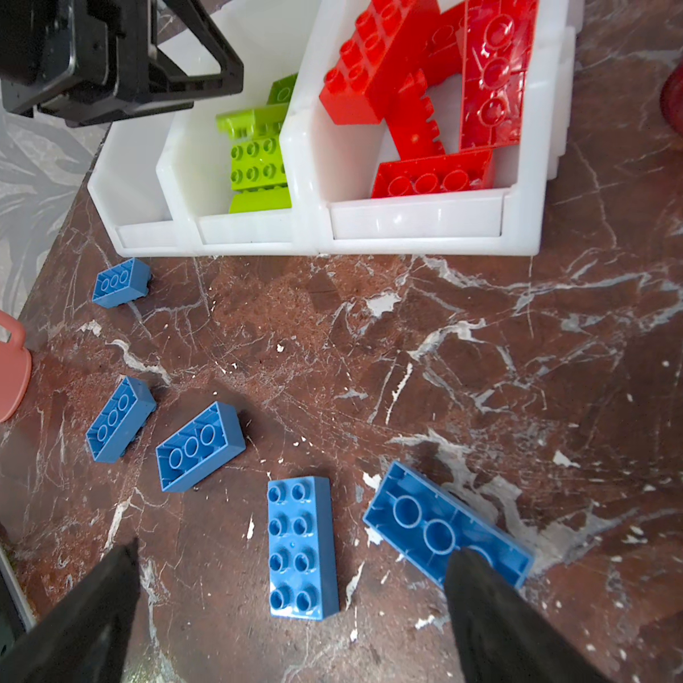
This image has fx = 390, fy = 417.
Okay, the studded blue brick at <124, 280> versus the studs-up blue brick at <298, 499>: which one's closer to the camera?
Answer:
the studs-up blue brick
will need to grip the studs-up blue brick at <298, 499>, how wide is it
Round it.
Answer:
4 cm
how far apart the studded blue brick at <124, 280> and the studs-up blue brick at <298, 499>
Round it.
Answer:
28 cm
